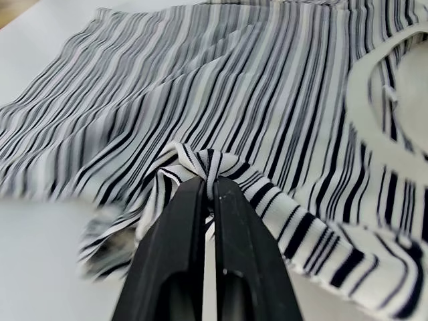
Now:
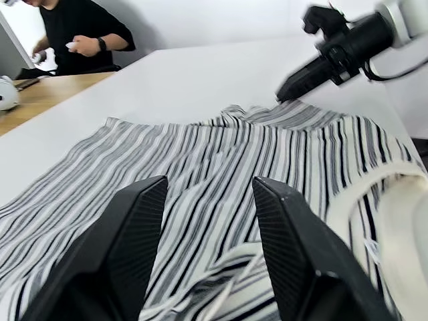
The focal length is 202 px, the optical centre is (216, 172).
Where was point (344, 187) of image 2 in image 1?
[367, 52]
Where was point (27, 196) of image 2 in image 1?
[33, 92]
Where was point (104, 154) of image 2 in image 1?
[104, 46]
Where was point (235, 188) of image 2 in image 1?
[255, 63]
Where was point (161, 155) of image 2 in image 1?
[168, 41]
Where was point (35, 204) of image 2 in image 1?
[46, 97]
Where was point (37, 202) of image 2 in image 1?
[47, 95]
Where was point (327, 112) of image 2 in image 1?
out of view
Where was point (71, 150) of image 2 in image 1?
[66, 47]
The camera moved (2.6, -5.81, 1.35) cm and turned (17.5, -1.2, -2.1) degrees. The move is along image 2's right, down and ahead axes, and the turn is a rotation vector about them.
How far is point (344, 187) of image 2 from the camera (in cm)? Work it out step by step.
Match in image 1: (367, 52)
Lens distortion: small
Without the rotation = (367, 52) rotated by (-17.5, 1.2, 2.1) degrees = (359, 128)
Disparity in y = 128 − 187 = -59 px
Pixels from centre = 128 − 172 = -44 px
Depth = (focal length × move down − pixels from centre × move ahead) ÷ disparity = (202 × (-5.81) − (-44) × 1.35) ÷ (-59) = (-1173.62 − (-59.4)) ÷ (-59) = -1114.22 ÷ (-59) = 18.9 cm
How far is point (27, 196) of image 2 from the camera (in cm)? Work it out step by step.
Match in image 1: (33, 92)
Lens distortion: small
Without the rotation = (33, 92) rotated by (-17.5, 1.2, 2.1) degrees = (55, 152)
Disparity in y = 152 − 196 = -44 px
Pixels from centre = 152 − 172 = -20 px
Depth = (focal length × move down − pixels from centre × move ahead) ÷ disparity = (202 × (-5.81) − (-20) × 1.35) ÷ (-44) = (-1173.62 − (-27)) ÷ (-44) = -1146.62 ÷ (-44) = 26.1 cm
